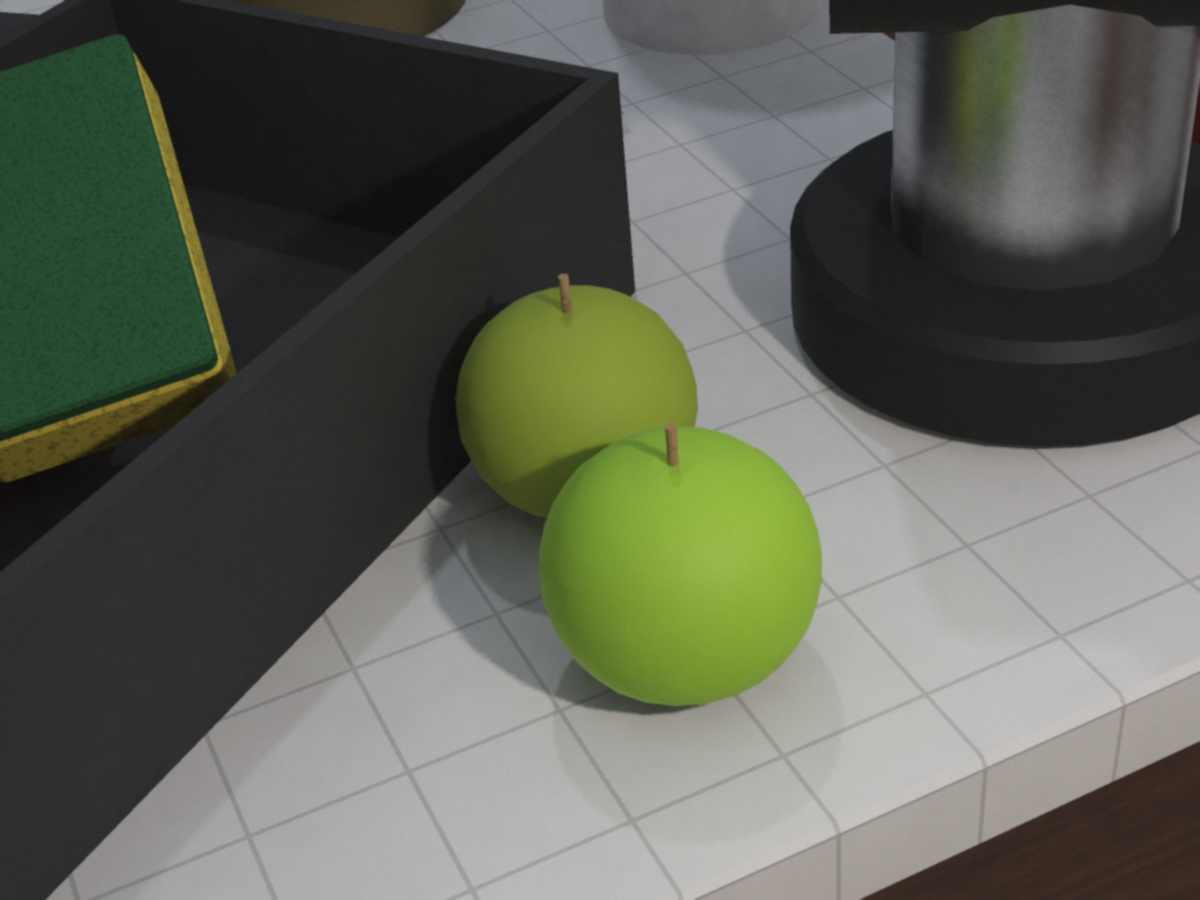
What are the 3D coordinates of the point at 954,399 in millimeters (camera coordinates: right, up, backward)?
(95, 13, -474)

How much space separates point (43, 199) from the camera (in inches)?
17.26

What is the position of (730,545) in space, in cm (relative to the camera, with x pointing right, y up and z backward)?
(2.8, -2.0, -38.0)

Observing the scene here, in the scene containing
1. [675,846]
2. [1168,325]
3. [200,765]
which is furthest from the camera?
[1168,325]

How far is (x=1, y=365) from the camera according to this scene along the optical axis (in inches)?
16.63

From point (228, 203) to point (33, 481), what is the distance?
0.506 feet

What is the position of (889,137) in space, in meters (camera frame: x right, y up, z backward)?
(0.090, 0.097, -0.552)

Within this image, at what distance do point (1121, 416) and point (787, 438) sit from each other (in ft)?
0.293

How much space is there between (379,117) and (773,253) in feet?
0.435

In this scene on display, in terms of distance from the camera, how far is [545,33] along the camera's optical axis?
2.343 ft

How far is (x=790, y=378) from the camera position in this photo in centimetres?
51.5

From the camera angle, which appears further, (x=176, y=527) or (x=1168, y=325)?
(x=1168, y=325)

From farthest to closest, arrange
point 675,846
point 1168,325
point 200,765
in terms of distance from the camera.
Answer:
point 1168,325 > point 200,765 > point 675,846

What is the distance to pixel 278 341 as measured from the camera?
1.363ft

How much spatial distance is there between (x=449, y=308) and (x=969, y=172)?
0.463 ft

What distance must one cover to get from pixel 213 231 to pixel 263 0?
0.140 metres

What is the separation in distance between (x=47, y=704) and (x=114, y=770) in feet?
0.103

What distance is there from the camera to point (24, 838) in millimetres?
374

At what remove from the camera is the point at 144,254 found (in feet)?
1.412

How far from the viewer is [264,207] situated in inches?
24.15

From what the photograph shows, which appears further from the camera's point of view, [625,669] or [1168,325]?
[1168,325]

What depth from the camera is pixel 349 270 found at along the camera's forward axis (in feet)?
1.890
